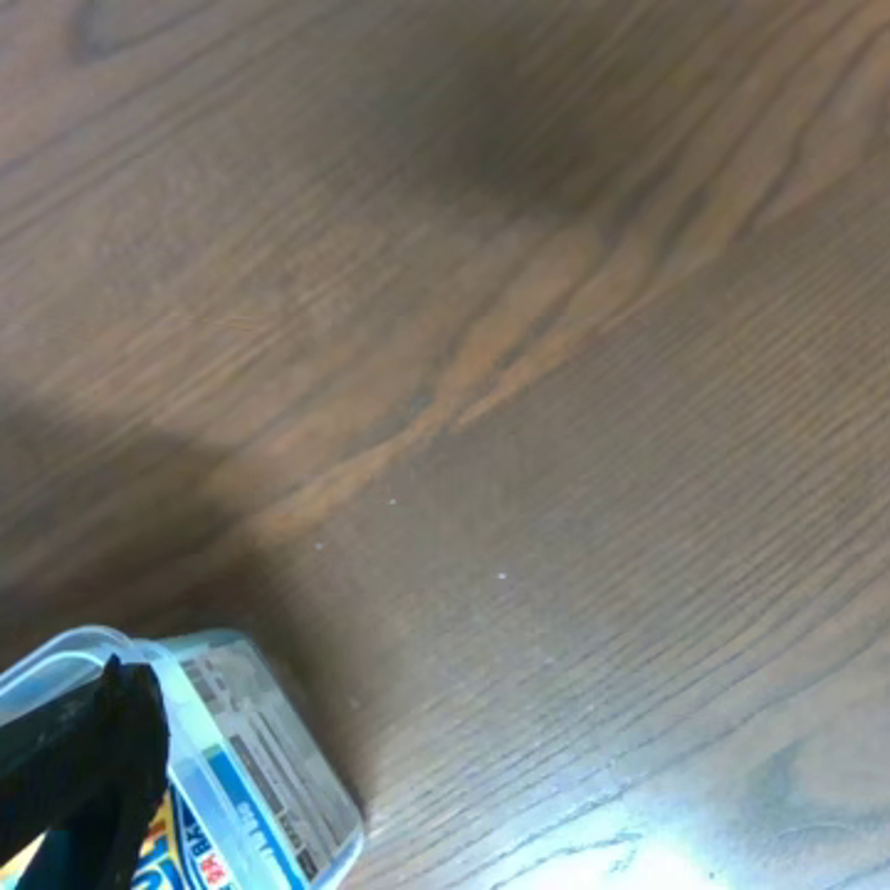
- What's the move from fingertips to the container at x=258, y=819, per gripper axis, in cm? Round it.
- Left by 10 cm / down by 16 cm / forward by 12 cm.
